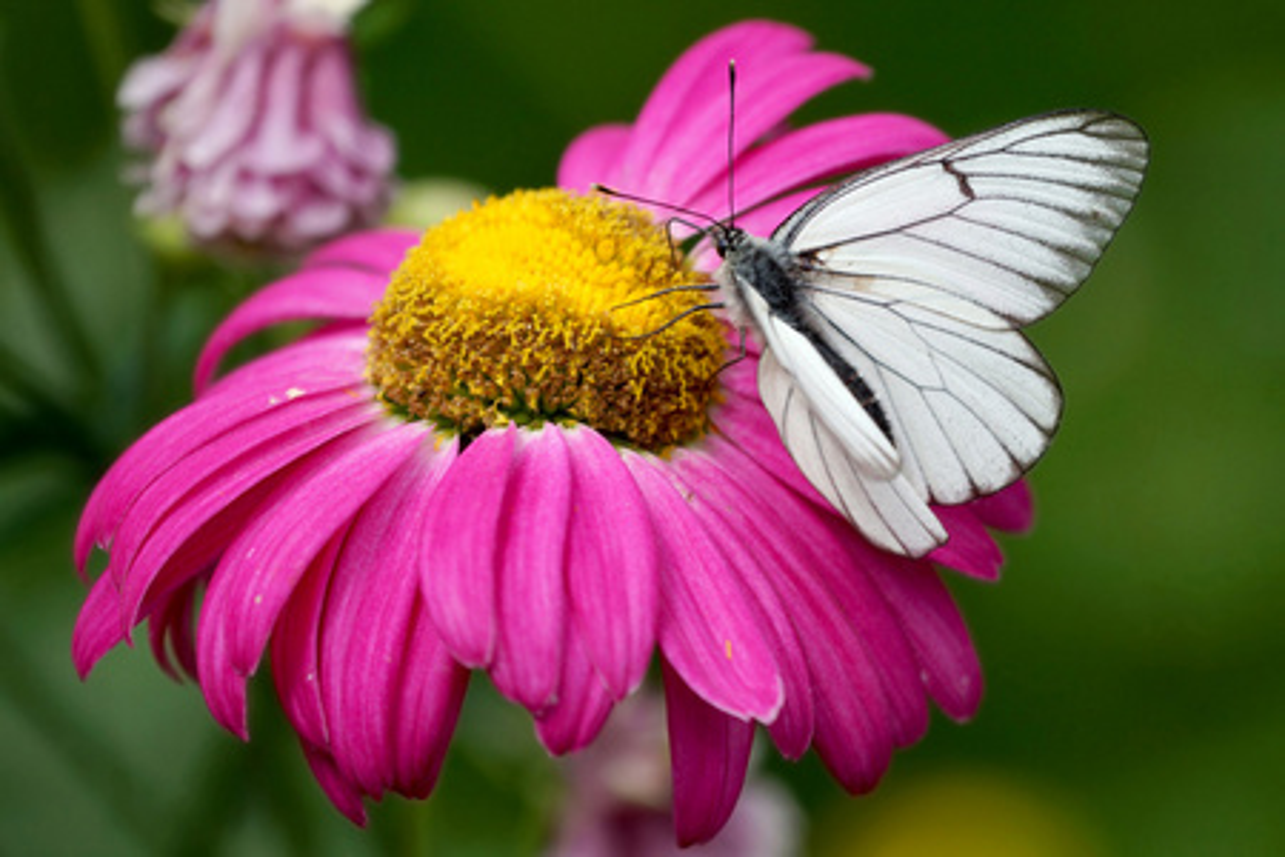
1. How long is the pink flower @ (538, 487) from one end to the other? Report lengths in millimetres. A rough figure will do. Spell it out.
Sixty-five millimetres
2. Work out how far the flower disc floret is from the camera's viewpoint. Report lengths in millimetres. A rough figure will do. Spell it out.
One hundred eighty-five millimetres
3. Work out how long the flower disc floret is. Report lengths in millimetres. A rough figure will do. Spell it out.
Twenty-five millimetres
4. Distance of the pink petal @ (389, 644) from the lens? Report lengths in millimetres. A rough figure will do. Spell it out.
One hundred seventy millimetres
